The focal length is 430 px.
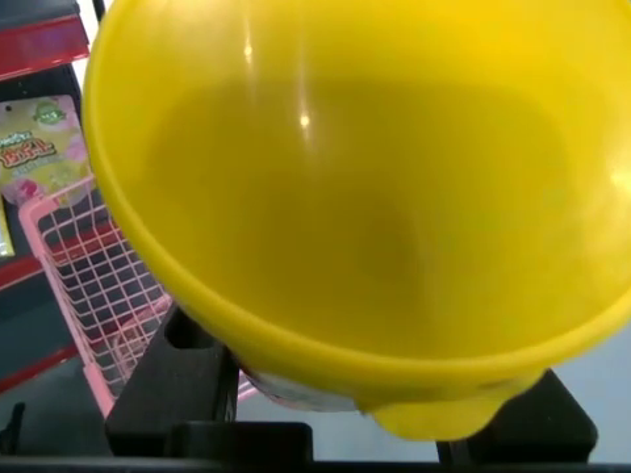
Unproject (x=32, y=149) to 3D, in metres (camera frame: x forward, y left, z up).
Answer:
(0.627, 0.432, 0.134)

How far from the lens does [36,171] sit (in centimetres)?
65.5

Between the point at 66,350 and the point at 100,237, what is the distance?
1.468ft

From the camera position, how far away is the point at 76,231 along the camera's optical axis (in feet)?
2.36

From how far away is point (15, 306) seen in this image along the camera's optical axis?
1.00 meters

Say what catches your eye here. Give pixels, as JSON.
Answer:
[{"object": "yellow lid", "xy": [381, 184]}]

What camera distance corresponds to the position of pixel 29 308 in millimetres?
1006

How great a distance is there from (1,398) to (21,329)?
18.5 cm

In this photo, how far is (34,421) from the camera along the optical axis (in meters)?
1.01

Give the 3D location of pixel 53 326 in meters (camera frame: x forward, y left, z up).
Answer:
(1.009, 0.640, -0.220)

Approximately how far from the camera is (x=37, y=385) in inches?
40.64

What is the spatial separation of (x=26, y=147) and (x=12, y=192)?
0.10 m

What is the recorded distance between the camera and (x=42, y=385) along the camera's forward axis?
1.04 meters

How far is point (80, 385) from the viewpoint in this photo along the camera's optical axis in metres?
1.06
